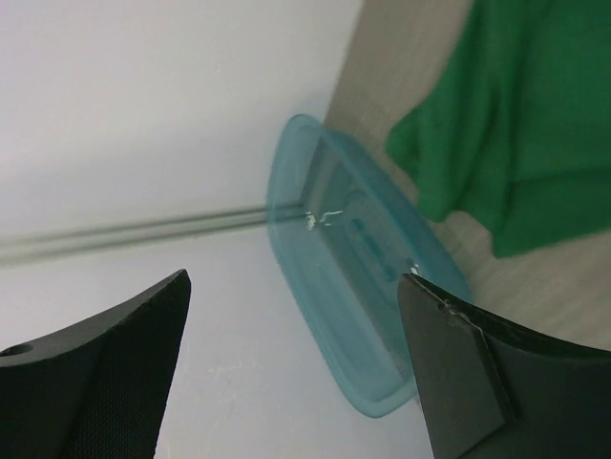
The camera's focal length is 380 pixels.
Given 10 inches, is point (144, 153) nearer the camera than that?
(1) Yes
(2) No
(2) No
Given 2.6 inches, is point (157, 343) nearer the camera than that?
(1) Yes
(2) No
(2) No
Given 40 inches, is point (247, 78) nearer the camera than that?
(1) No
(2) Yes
(2) Yes
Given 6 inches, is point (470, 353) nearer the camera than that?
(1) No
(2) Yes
(2) Yes
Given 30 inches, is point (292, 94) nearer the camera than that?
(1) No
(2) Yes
(2) Yes
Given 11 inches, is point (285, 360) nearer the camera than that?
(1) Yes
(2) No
(2) No
